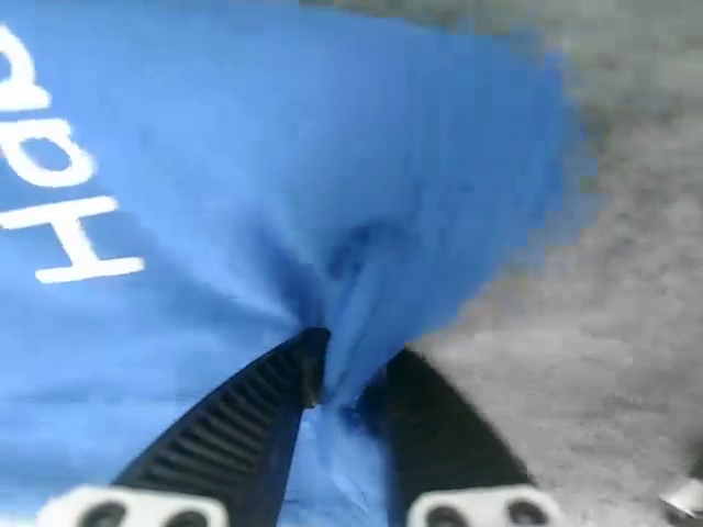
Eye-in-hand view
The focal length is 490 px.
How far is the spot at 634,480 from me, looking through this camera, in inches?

5.9 inches

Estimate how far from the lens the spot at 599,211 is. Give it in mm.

93 millimeters

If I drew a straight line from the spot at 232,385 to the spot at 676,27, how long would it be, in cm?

10.1 centimeters

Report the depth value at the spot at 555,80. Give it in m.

0.079 meters

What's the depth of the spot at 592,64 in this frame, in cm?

7.7 centimeters

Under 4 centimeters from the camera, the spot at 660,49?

no

